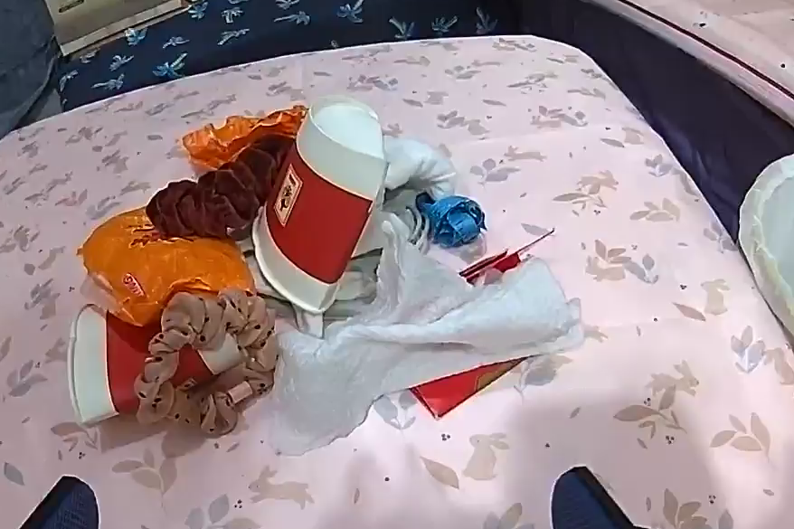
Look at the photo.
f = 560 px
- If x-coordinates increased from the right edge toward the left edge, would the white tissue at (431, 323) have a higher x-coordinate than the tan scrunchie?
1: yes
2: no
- 2
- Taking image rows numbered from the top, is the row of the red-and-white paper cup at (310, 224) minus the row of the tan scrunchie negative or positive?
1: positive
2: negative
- 2
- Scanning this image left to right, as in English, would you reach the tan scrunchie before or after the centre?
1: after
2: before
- 2
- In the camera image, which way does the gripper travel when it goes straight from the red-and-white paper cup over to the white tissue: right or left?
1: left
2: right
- 2
